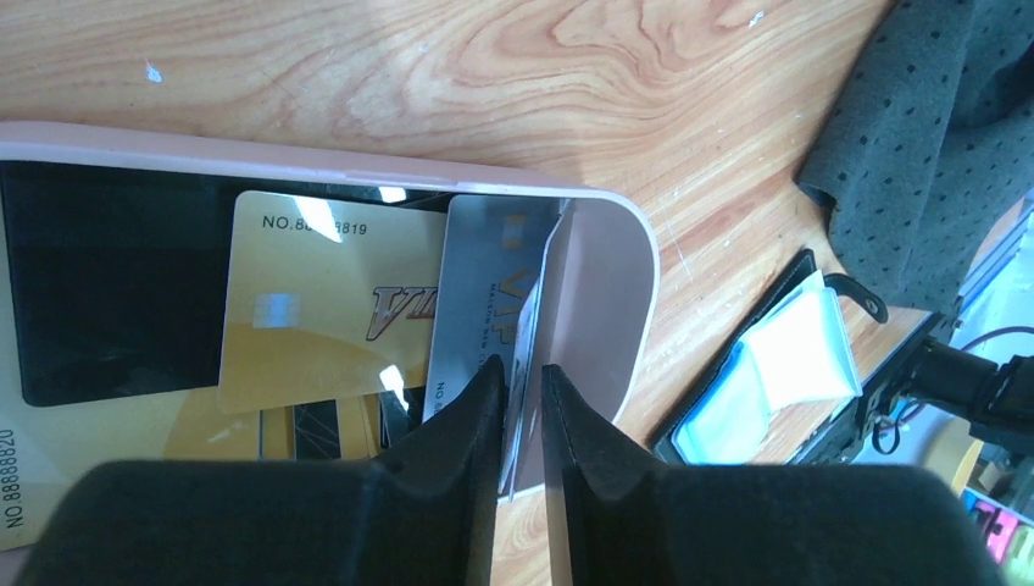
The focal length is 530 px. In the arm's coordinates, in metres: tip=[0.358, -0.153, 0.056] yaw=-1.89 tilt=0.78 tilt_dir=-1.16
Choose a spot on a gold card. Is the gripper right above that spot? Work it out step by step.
Gold card: pixel (335, 261)
Spot straight below the gripper: (494, 343)
Error right in the image ≈ -0.041 m
Error up in the image ≈ 0.032 m
Image right, in the arm's axes = (cos(yaw), sin(yaw)) = (cos(-1.89), sin(-1.89)) = (-0.314, -0.949)
Image up, in the arm's axes = (-sin(yaw), cos(yaw)) = (0.949, -0.314)
Move = error right × image right + error up × image up = -0.041 × (-0.314, -0.949) + 0.032 × (0.949, -0.314) = (0.043, 0.029) m
New position = tip + move = (0.358, -0.153) + (0.043, 0.029) = (0.401, -0.124) m
Length of the move = √(0.043² + 0.029²) = 0.052 m
Lined up (within 0.02 m)? 0.052 ≥ 0.02, so no
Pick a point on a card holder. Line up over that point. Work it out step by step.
Card holder: pixel (802, 265)
Spot straight below the gripper: (494, 343)
Error right in the image ≈ 0.238 m
Error up in the image ≈ -0.027 m (measured in the arm's xy plane; from this camera angle, the point appears above the landing spot)
Image right, in the arm's axes = (cos(yaw), sin(yaw)) = (cos(-1.89), sin(-1.89)) = (-0.314, -0.949)
Image up, in the arm's axes = (-sin(yaw), cos(yaw)) = (0.949, -0.314)
Move = error right × image right + error up × image up = 0.238 × (-0.314, -0.949) + (-0.027) × (0.949, -0.314) = (-0.100, -0.217) m
New position = tip + move = (0.358, -0.153) + (-0.100, -0.217) = (0.258, -0.370) m
Length of the move = √((-0.100)² + (-0.217)²) = 0.239 m
Already lined up (within 0.02 m)? 0.239 ≥ 0.02, so no
